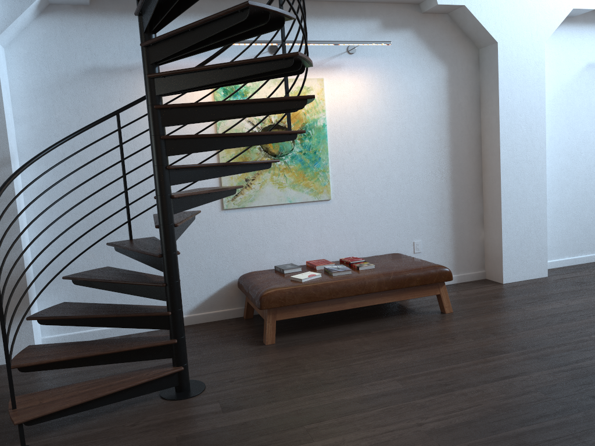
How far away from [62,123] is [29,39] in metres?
0.71

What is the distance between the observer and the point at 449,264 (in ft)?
18.7

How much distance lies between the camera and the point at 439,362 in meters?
3.61

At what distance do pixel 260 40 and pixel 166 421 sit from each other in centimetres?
322

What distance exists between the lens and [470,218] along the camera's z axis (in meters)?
5.74

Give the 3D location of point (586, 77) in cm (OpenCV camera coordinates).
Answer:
(340, -171, 606)

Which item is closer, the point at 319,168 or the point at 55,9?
the point at 55,9

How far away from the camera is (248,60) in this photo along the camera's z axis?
288 centimetres

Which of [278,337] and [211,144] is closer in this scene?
[211,144]

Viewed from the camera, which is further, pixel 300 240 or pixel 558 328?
pixel 300 240

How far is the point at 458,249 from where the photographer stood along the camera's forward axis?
226 inches

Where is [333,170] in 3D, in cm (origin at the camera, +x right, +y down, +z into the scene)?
(36, -53, 519)

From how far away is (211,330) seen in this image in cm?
466

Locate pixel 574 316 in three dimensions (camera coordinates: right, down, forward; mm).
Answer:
(2344, 795, 4363)

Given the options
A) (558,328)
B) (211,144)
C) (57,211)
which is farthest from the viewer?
(57,211)

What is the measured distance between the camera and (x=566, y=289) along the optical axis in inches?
205

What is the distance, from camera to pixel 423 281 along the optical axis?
15.0 feet

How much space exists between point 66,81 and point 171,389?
2.75 meters

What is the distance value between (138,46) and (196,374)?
112 inches

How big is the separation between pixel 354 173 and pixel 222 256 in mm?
1576

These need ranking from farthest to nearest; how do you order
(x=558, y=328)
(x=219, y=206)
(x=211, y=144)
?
(x=219, y=206) > (x=558, y=328) > (x=211, y=144)

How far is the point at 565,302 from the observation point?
15.7 ft

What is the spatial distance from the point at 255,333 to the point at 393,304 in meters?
1.46
